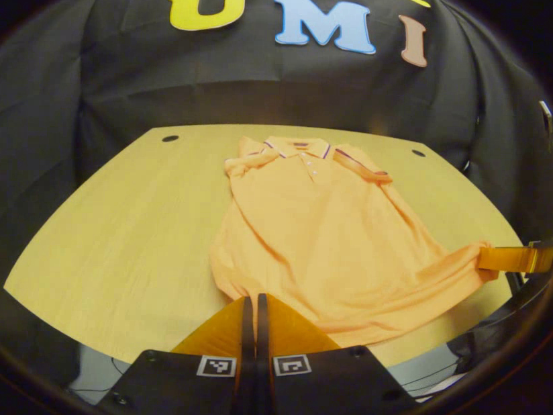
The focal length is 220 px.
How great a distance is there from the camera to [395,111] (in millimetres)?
713

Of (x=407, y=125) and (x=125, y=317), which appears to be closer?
(x=125, y=317)

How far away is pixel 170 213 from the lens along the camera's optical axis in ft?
1.110

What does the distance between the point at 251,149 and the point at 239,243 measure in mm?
298

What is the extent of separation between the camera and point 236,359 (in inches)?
2.62

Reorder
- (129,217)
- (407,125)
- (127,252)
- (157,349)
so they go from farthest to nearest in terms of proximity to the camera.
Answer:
(407,125)
(129,217)
(127,252)
(157,349)

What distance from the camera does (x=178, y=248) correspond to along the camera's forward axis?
0.923ft

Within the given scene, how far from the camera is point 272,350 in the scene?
0.266 ft

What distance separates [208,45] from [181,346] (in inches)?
35.61

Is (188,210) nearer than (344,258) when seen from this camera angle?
No

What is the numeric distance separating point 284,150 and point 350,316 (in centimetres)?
45.9

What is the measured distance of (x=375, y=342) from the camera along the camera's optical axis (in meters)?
0.174

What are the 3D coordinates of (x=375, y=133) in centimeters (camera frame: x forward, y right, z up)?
(78.5, 42.4, 34.5)

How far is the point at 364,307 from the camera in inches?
8.49

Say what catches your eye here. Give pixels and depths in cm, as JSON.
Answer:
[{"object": "orange polo shirt", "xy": [320, 237], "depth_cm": 31.1}, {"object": "wooden table", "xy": [127, 244], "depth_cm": 27.3}]

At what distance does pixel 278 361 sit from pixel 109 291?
0.268m

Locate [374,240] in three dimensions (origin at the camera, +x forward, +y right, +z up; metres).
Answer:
(0.311, 0.155, -0.058)

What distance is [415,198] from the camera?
1.383 ft
